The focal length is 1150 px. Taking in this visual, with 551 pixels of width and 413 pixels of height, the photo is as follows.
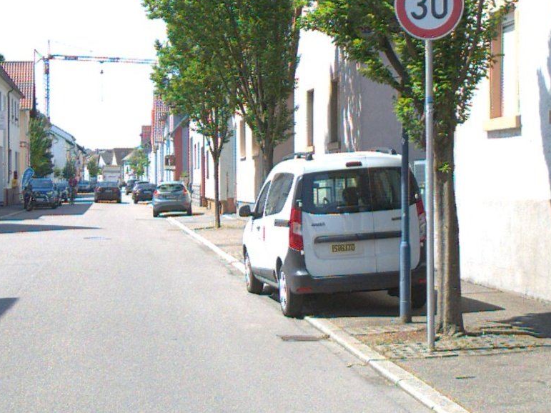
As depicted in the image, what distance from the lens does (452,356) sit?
992 centimetres

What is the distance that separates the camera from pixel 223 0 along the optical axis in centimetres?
2290

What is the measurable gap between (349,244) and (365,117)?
10286 millimetres

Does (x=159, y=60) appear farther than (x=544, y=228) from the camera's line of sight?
Yes

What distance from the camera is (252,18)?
22.0m

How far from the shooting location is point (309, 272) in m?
13.1

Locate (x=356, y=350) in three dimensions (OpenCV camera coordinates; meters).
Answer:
(0.73, 1.25, 10.66)

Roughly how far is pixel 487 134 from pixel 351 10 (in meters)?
5.02

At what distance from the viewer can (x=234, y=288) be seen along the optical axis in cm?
1669

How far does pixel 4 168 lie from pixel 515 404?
200 feet

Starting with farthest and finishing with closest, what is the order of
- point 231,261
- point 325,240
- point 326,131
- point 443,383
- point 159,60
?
point 159,60, point 326,131, point 231,261, point 325,240, point 443,383

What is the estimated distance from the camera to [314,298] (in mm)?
13640

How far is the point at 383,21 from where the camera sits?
11.1 metres

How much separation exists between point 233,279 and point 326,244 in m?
5.18

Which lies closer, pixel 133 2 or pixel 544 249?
pixel 544 249

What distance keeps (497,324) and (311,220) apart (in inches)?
102

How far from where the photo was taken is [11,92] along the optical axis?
7141 cm

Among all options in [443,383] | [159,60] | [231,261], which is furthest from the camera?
[159,60]

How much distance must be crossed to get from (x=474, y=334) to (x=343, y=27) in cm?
315

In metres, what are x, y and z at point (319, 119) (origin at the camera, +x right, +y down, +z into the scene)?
(1.05, -1.96, 27.52)

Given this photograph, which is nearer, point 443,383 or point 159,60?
point 443,383

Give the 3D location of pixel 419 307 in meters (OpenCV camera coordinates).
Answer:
(1.64, 1.11, 13.44)

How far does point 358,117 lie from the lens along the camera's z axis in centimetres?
2357
